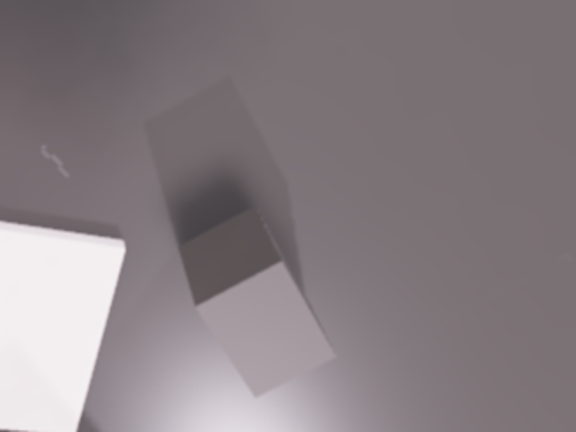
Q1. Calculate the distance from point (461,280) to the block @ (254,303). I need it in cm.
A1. 6.6cm

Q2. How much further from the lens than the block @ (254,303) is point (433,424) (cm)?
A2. 6.5cm

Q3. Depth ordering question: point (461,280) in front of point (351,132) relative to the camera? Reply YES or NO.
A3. NO

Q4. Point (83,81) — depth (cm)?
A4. 16.5cm

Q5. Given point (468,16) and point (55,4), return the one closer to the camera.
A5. Point (55,4)

